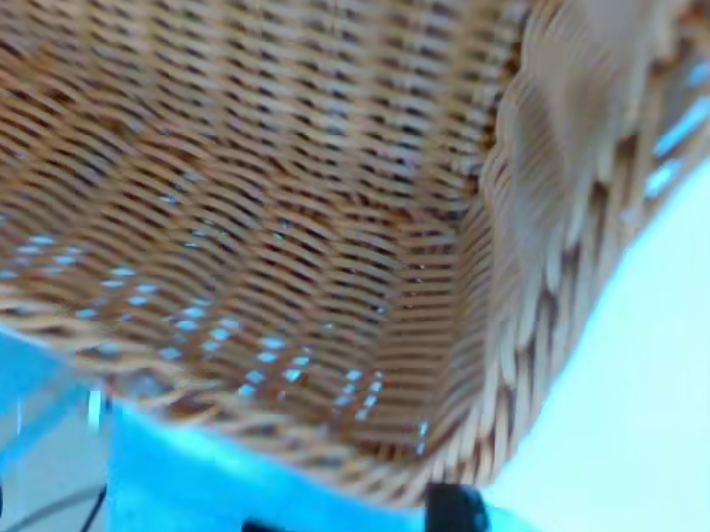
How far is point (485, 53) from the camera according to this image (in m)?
0.323

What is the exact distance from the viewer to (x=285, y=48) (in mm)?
347

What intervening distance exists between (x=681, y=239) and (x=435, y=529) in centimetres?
25.7

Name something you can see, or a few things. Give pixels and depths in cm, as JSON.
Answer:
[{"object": "brown basket", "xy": [255, 196], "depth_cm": 35.7}]

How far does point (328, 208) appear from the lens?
0.358 m

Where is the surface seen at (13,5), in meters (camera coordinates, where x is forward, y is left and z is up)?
(0.377, 0.142, 0.109)

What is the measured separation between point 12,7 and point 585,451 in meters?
0.310

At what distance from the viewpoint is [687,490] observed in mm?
380

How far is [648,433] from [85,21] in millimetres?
291

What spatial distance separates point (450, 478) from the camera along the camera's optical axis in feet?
0.825

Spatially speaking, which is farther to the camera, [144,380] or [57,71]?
[57,71]

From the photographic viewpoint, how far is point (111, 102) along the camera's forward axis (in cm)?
37.7

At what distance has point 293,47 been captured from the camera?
346 mm

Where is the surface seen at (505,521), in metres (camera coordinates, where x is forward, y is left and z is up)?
(0.418, -0.072, -0.122)

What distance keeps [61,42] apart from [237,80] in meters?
0.080

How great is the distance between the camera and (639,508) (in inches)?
15.42
